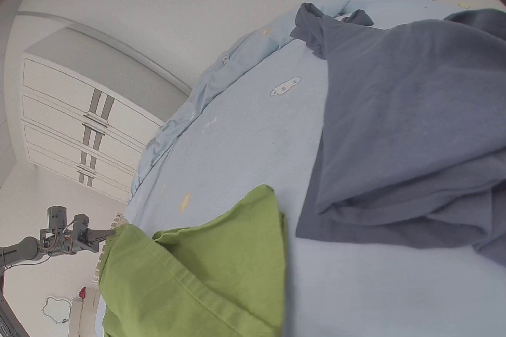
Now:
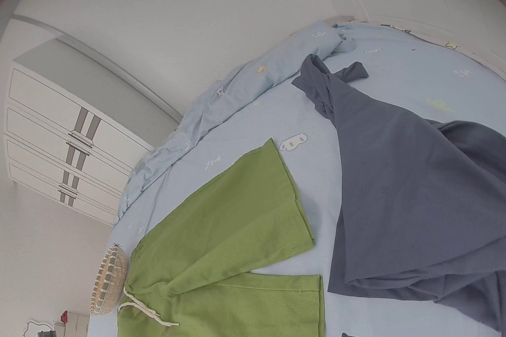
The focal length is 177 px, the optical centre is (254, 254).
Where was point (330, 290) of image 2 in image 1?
[299, 234]
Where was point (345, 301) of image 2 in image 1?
[321, 250]
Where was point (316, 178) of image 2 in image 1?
[303, 111]
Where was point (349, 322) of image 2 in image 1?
[326, 283]
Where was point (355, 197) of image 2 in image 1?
[338, 106]
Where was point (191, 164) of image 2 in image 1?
[193, 131]
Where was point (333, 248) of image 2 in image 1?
[312, 179]
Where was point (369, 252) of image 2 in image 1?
[353, 160]
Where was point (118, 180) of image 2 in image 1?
[134, 159]
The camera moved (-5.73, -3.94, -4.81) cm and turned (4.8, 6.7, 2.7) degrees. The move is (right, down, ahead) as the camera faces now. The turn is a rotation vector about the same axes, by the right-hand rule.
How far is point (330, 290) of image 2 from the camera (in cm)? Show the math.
Same point in image 1: (299, 234)
Lens distortion: small
Corrected for the turn = (299, 234) rotated by (-4.8, -6.7, -2.7) degrees = (277, 248)
Shift in x = 277 - 330 = -53 px
Pixels from centre = 277 - 254 = 23 px
Depth = (focal length × move right - pixels from centre × move ahead) / shift = (177 × (-5.73) - 23 × (-4.81)) / (-53) = (-1014.21 - (-110.63)) / (-53) = -903.58 / (-53) = 17.0 cm
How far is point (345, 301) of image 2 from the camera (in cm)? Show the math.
Same point in image 1: (321, 250)
Lens distortion: too large to triangulate
Estimated depth ≈ 15.4 cm
